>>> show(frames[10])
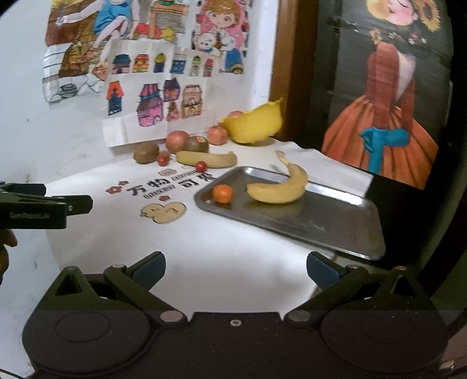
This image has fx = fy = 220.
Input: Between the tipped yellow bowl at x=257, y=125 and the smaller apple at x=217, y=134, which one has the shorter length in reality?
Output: smaller apple
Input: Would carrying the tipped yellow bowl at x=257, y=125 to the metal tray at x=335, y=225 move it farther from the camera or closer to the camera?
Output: closer
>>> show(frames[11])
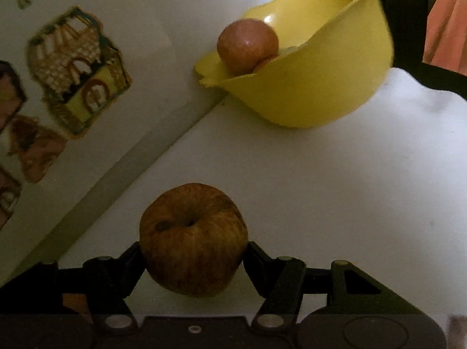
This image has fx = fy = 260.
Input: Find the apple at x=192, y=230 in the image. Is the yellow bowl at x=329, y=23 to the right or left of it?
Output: right
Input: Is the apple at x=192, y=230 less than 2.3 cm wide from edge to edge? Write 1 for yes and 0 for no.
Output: 0
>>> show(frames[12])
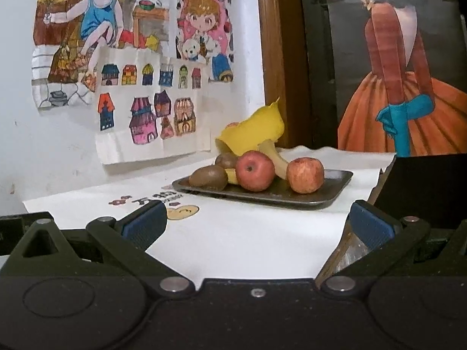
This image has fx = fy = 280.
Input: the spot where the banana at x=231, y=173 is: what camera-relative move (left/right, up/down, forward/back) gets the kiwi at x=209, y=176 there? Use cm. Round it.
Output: 3 right, 0 up, 4 forward
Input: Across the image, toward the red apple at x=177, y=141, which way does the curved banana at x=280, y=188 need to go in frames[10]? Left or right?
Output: left
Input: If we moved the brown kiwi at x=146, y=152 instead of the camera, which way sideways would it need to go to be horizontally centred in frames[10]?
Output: right
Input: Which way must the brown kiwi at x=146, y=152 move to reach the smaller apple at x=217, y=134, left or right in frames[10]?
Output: right
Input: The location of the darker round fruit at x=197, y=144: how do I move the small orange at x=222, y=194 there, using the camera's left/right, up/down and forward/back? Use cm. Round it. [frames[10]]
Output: 7 left, 12 up, 16 forward
